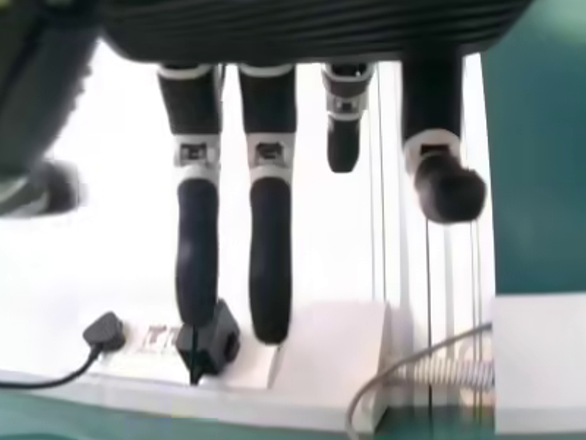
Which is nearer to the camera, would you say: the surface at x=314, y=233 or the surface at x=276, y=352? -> Looking at the surface at x=314, y=233 and the surface at x=276, y=352, what sits nearer the lens is the surface at x=276, y=352.
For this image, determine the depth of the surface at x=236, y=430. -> The surface at x=236, y=430 appears at a camera distance of 415 mm.
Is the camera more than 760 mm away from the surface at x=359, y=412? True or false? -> false
